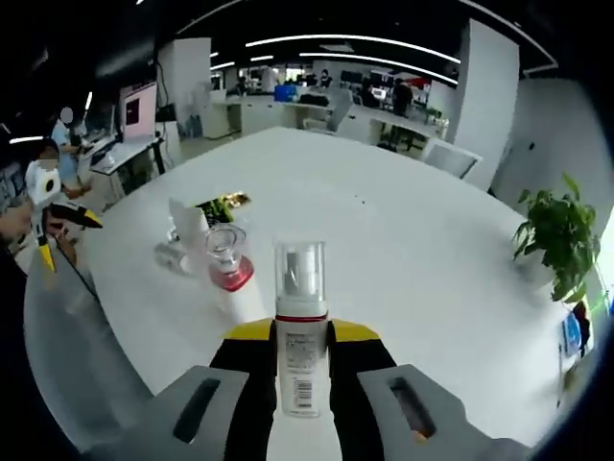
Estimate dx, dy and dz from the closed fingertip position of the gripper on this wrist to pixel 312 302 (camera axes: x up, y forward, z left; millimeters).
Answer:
(19, -27, 7)

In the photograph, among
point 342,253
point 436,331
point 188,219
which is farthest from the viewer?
point 342,253

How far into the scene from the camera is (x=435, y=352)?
8.91 inches

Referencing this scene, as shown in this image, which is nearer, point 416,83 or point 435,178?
point 435,178

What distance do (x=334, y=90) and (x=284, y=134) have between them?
2751 millimetres

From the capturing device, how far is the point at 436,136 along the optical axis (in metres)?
1.83

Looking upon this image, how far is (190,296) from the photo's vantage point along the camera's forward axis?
0.958 ft

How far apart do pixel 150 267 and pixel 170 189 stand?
13.15 inches

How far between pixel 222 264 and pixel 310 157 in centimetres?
66.5

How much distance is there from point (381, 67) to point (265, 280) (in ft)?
16.86

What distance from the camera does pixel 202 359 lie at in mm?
216

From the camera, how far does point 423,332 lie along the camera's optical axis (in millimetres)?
255

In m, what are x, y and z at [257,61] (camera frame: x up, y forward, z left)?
(4.398, 3.793, 1.190)

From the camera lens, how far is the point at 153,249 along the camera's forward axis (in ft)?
1.19

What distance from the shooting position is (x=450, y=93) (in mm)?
2609

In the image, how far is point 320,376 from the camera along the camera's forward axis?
0.10 m

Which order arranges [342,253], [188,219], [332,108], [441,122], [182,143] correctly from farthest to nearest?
1. [182,143]
2. [441,122]
3. [332,108]
4. [342,253]
5. [188,219]

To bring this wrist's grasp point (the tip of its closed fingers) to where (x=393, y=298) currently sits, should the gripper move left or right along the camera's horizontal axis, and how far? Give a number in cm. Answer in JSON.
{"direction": "right", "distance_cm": 14.1}

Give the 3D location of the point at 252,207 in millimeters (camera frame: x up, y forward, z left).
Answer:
(59, 483, 124)

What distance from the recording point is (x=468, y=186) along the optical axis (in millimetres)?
719

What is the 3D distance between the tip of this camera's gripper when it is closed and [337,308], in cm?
18.3

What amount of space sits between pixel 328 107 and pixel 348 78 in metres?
2.76

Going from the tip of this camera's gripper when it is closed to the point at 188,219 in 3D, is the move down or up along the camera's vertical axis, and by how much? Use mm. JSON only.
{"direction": "up", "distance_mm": 67}

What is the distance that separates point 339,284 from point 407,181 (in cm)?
53.4

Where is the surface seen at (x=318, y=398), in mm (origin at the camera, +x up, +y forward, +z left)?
(-104, 96, -10)

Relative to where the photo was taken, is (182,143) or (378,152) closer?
(378,152)

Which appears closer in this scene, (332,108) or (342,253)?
(342,253)
